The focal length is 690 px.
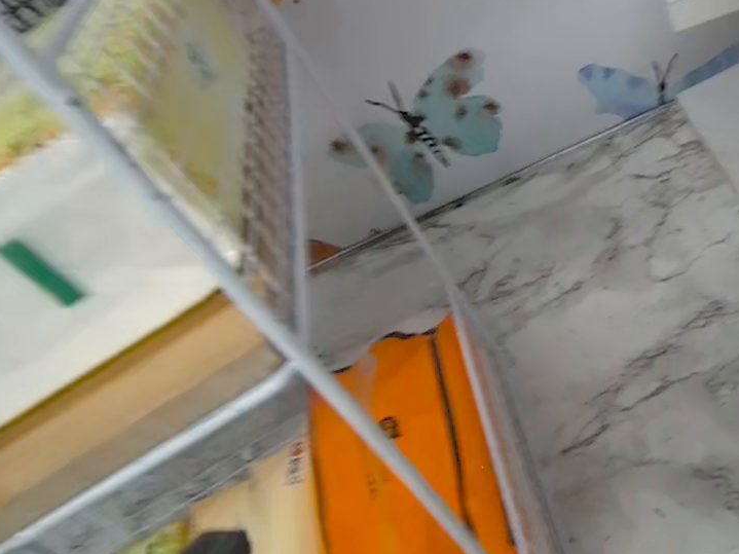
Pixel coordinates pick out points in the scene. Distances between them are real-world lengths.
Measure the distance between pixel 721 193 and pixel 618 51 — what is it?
0.146 meters

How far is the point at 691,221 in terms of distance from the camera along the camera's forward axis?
430 millimetres

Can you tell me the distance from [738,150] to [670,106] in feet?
0.331

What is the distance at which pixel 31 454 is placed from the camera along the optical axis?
0.615 feet

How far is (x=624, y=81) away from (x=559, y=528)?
33.0 cm

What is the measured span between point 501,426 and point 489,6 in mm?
296

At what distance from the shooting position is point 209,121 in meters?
0.181

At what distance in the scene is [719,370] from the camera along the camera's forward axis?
362mm

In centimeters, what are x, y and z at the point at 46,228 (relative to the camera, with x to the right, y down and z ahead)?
(-6.6, -1.1, 16.3)

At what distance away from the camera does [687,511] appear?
332mm

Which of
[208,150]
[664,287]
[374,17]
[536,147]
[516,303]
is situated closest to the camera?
[208,150]

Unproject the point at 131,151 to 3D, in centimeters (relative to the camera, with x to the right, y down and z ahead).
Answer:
(-4.6, -2.5, 15.0)

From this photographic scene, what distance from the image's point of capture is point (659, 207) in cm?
45.3

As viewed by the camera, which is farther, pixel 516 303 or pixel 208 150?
pixel 516 303

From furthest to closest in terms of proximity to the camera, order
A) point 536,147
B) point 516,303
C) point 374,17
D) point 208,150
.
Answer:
point 536,147 → point 374,17 → point 516,303 → point 208,150

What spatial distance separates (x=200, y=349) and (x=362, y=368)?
0.720 feet

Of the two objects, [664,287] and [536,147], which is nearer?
[664,287]

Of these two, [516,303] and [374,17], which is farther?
[374,17]

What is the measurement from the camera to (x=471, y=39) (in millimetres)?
511

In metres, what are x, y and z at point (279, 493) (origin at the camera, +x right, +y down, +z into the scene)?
(-0.042, 0.104, 0.400)

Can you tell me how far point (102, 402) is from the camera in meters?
0.184

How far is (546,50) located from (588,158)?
0.087m

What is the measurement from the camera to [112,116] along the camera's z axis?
14.9cm
